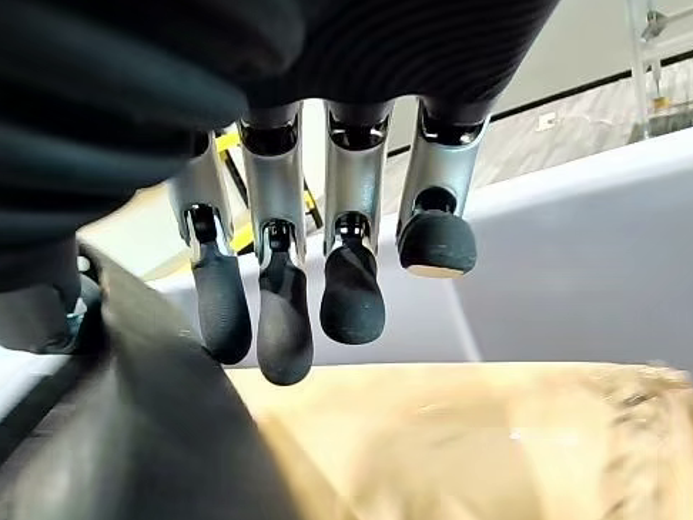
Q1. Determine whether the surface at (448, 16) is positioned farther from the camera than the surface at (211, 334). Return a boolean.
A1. false

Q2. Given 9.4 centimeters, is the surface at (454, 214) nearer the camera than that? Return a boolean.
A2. false

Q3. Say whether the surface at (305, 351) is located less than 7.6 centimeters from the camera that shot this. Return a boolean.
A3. false

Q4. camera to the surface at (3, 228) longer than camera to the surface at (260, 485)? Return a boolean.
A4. false

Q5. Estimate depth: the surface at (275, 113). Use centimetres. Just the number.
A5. 11.2

